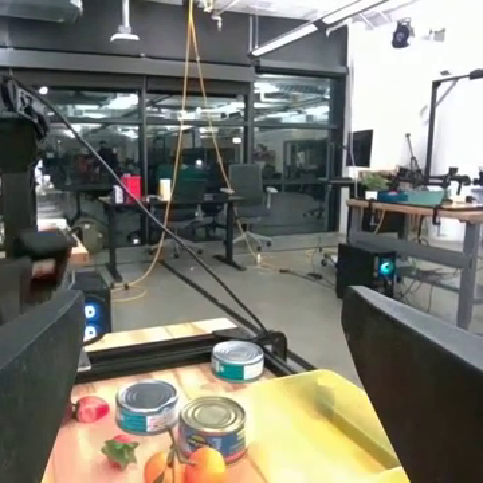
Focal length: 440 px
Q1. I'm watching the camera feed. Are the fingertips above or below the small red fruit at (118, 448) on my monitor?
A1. above

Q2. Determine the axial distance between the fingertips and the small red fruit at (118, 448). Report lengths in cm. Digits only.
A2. 27.4

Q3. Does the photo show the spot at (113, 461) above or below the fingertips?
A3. below

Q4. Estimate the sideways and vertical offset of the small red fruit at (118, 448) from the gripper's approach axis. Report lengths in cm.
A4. left 8.3, down 33.0

